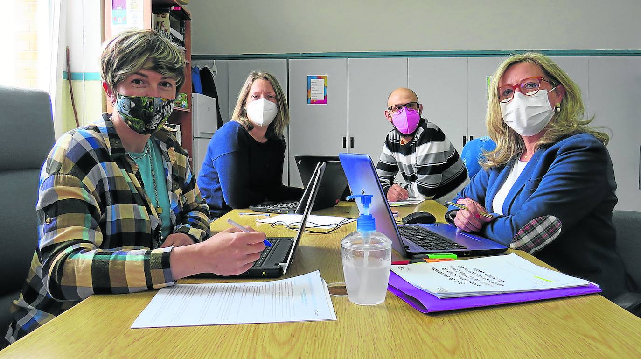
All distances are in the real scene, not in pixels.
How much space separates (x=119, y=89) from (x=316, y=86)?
327 centimetres

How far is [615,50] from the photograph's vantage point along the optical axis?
171 inches

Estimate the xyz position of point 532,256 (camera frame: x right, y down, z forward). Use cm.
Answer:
(50, 18, 105)

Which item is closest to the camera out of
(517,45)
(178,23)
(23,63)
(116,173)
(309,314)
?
(309,314)

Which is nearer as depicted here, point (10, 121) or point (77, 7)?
point (10, 121)

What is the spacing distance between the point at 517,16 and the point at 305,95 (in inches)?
89.8

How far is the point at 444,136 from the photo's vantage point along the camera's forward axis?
263cm

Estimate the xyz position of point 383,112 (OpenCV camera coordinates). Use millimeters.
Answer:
(609, -647, 4250)

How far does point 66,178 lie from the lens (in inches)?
35.6

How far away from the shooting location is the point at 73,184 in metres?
0.91

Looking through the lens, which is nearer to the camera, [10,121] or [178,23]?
[10,121]

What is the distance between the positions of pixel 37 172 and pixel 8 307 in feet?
1.09

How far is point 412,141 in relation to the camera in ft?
8.75

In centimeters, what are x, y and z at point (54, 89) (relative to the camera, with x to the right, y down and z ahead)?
(-154, -52, 256)

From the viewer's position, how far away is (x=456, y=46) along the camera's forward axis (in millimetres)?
4434

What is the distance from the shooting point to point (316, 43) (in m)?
4.50

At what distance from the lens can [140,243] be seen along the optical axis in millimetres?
1083

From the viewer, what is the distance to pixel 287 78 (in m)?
4.32

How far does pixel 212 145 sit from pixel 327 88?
2.28 metres

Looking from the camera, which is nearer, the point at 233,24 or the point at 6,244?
the point at 6,244

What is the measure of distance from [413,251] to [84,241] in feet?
2.25

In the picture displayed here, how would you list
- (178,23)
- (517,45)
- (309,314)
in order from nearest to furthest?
1. (309,314)
2. (178,23)
3. (517,45)

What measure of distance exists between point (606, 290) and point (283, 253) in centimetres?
87
